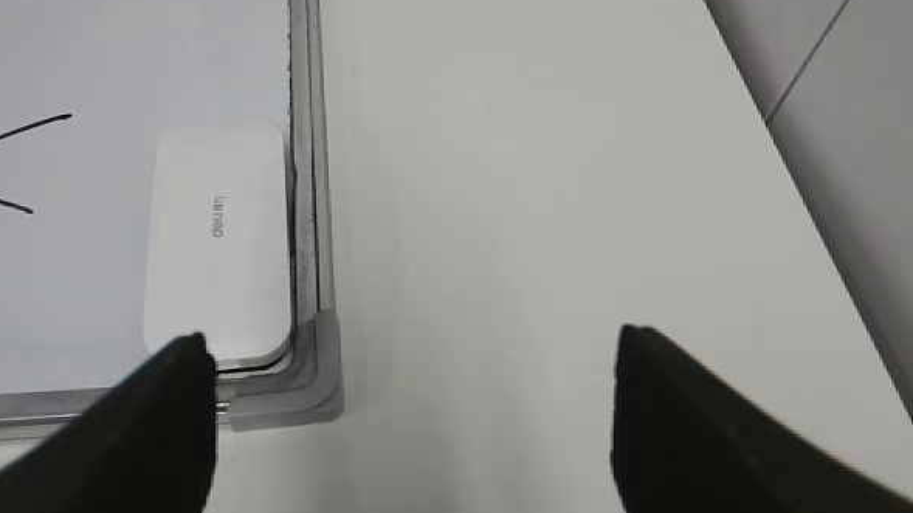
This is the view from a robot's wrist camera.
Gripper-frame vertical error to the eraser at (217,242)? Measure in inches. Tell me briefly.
Move 2.9 inches down.
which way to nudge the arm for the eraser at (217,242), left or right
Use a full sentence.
To grasp the eraser at (217,242), the jaws have to slide left.
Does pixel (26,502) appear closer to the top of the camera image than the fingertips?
No.
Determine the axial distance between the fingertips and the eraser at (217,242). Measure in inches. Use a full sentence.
To be level with the eraser at (217,242), the gripper must still advance 8.0 inches.
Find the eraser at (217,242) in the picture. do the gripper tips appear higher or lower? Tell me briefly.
The gripper tips are lower in the picture.
